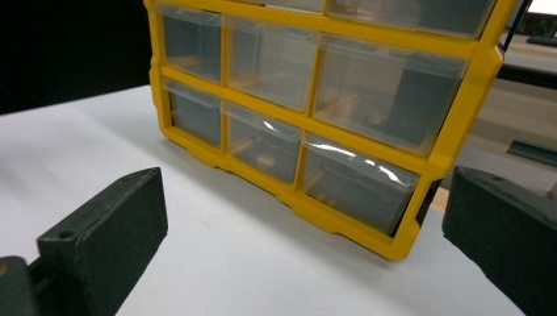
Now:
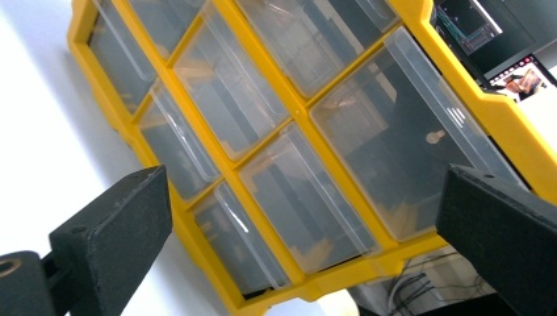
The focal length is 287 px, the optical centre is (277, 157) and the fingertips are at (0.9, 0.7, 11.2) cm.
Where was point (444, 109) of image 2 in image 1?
out of view
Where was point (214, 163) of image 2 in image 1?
[292, 124]
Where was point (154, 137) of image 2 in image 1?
[243, 152]
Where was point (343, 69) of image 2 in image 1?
out of view
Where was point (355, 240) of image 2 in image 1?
[441, 72]
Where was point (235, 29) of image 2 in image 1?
[251, 14]
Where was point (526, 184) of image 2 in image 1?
out of view
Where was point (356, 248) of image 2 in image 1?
[443, 78]
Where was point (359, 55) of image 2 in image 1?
out of view
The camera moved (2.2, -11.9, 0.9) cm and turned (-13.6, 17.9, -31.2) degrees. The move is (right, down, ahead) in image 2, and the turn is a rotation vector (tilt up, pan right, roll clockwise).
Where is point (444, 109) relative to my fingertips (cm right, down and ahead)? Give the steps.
In image 1: out of view, so can't triangulate
Estimated depth: about 15.4 cm
Right of the camera = (x - centre x) * depth / focal length = (444 - 277) * 15.4 / 287 = 9.0 cm
Down from the camera = (y - centre y) * depth / focal length = (109 - 157) * 15.4 / 287 = -2.6 cm
Offset = (right, down, depth) - fingertips = (9.0, -2.6, 15.4) - (0.9, 0.7, 11.2) = (8.1, -3.3, 4.2) cm
Is that point where the fingertips would close? no
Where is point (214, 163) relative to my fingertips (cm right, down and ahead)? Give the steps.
In image 1: (292, 124)
Lens distortion: small
Corrected for the turn = (292, 124) rotated by (13.6, -17.9, 31.2) degrees = (239, 42)
Parallax in y = 42 - 163 = -121 px
Pixels from centre = 42 - 157 = -115 px
Depth = (focal length * move down - pixels from centre * move ahead) / parallax = (287 * (-11.9) - (-115) * 0.9) / (-121) = (-3415.3 - (-103.5)) / (-121) = -3311.8 / (-121) = 27.4 cm
Right of the camera = (x - centre x) * depth / focal length = (214 - 277) * 27.4 / 287 = -6.0 cm
Down from the camera = (y - centre y) * depth / focal length = (163 - 157) * 27.4 / 287 = 0.6 cm
Offset = (right, down, depth) - fingertips = (-6.0, 0.6, 27.4) - (0.9, 0.7, 11.2) = (-6.9, -0.1, 16.2) cm
Is that point where the fingertips would close? no
